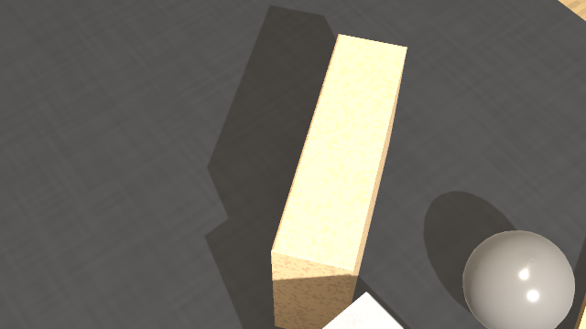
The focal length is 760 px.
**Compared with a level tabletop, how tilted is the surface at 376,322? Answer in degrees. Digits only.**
0

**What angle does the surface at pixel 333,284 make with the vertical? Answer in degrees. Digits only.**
0

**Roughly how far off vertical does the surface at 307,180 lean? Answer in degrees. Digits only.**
90

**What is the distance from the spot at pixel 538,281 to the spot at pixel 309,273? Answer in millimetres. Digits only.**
92

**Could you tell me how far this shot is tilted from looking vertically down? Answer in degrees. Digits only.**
33

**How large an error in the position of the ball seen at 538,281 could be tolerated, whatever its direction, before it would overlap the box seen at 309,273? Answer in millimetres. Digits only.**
44

